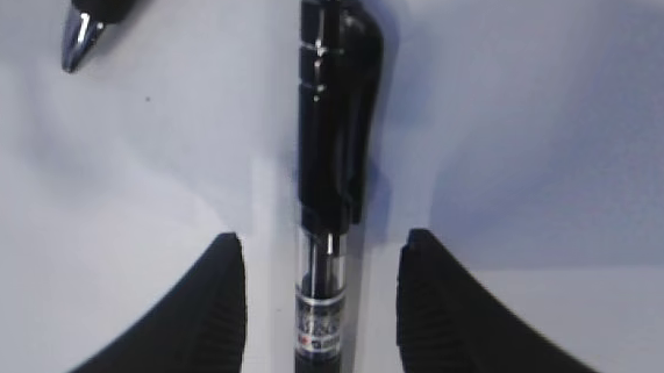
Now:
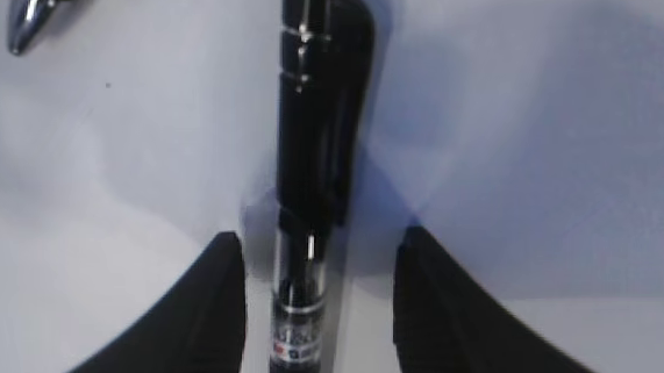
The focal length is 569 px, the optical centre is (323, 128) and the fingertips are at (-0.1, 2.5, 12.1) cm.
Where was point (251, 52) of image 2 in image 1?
[274, 66]
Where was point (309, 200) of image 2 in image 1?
[328, 199]
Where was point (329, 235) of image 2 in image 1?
[347, 231]
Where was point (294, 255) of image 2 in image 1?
[315, 250]
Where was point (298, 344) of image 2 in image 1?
[320, 335]
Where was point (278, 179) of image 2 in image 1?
[299, 180]
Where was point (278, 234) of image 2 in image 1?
[300, 230]
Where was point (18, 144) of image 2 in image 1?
[68, 151]
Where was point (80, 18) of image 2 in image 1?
[125, 38]
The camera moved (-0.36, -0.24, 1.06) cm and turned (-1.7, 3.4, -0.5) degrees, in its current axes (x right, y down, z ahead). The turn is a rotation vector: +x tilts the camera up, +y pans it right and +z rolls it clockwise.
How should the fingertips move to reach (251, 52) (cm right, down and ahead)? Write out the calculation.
In image 1: (274, 66)
Lens distortion: small, but there's too little parallax to triangulate reliably
Depth by eye ~ 10.6 cm
Right of the camera = (x - centre x) * depth / focal length = (251 - 323) * 10.6 / 569 = -1.3 cm
Down from the camera = (y - centre y) * depth / focal length = (52 - 128) * 10.6 / 569 = -1.4 cm
From the fingertips = (right, down, depth) - fingertips = (-1.3, -1.4, 10.6) - (-0.1, 2.5, 12.1) = (-1.2, -3.9, -1.5) cm
Between the fingers? no
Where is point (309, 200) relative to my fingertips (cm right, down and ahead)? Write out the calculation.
In image 1: (328, 199)
Lens distortion: small
With the camera's turn undone = (328, 199) rotated by (1.7, -3.4, 0.5) degrees = (294, 182)
Parallax in y = 182 - 200 = -18 px
Pixels from centre = 182 - 128 = 54 px
Depth = (focal length * move down - pixels from centre * move ahead) / parallax = (569 * (-0.24) - 54 * 1.06) / (-18) = (-136.56 - 57.24) / (-18) = -193.8 / (-18) = 10.8 cm
Right of the camera = (x - centre x) * depth / focal length = (309 - 323) * 10.8 / 569 = -0.3 cm
Down from the camera = (y - centre y) * depth / focal length = (200 - 128) * 10.8 / 569 = 1.4 cm
From the fingertips = (right, down, depth) - fingertips = (-0.3, 1.4, 10.8) - (-0.1, 2.5, 12.1) = (-0.2, -1.1, -1.3) cm
Between the fingers? maybe
